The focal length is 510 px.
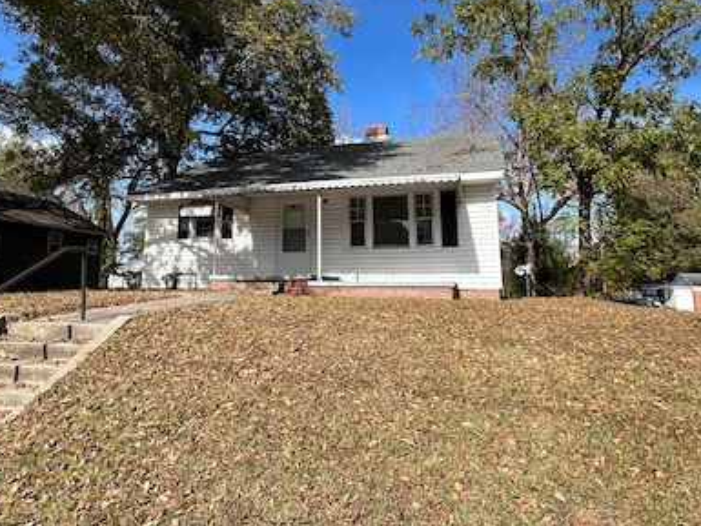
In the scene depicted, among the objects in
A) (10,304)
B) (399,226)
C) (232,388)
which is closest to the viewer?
(232,388)

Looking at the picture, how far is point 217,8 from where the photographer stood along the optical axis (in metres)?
15.5

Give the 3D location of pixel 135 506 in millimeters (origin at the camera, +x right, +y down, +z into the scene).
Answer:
(-1505, 1675, 3706)

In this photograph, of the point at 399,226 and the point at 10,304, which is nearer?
the point at 10,304

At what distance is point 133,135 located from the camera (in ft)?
70.8

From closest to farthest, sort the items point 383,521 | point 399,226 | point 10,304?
point 383,521 → point 10,304 → point 399,226

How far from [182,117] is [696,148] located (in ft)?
46.1

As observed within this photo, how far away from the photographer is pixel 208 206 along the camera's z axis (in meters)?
14.8

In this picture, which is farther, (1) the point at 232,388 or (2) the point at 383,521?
(1) the point at 232,388

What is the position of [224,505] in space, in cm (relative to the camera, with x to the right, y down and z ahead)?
(-88, 164, 370)

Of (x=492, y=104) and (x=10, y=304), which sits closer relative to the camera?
(x=10, y=304)

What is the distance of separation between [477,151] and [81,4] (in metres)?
9.95

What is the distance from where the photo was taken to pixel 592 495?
3.83 meters

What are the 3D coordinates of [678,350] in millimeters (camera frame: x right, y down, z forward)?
(3807, 977, 6367)

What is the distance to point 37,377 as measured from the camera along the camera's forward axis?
595 cm

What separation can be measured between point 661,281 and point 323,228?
57183mm

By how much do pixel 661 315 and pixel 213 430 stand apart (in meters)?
7.63

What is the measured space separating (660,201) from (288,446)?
20.6m

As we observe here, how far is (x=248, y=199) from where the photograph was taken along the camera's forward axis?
14.3 m

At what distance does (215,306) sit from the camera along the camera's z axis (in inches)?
347

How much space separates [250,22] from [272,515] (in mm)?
19058

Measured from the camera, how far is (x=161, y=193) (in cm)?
1463

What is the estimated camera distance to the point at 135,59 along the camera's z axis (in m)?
12.3
